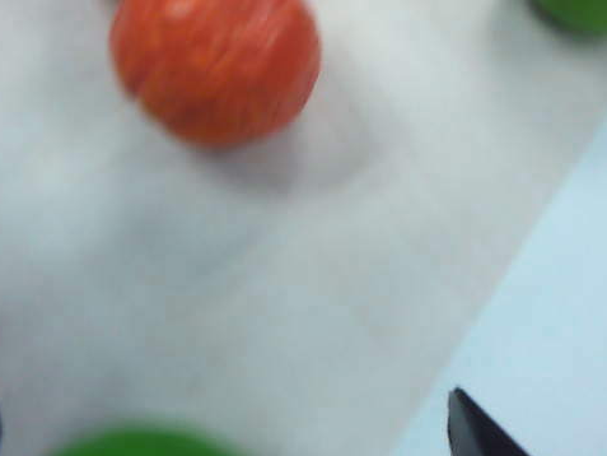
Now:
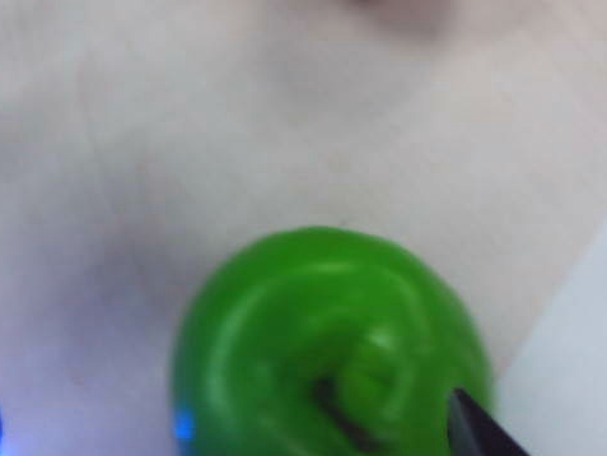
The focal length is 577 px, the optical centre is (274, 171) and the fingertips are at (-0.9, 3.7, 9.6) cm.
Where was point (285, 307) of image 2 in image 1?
out of view
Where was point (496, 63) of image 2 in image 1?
[338, 210]
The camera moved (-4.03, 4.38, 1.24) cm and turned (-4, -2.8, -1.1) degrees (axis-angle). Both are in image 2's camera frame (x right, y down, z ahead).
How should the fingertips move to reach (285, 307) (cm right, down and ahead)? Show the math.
In image 1: out of view, so can't triangulate
Estimated depth ≈ 13.2 cm
Right of the camera = (x - centre x) × depth / focal length = (285 - 274) × 13.2 / 577 = 0.3 cm
Down from the camera = (y - centre y) × depth / focal length = (307 - 171) × 13.2 / 577 = 3.1 cm
From the fingertips = (right, down, depth) - fingertips = (0.3, 3.1, 13.2) - (-0.9, 3.7, 9.6) = (1.2, -0.6, 3.6) cm
Would closing now pinch that exact spot? no
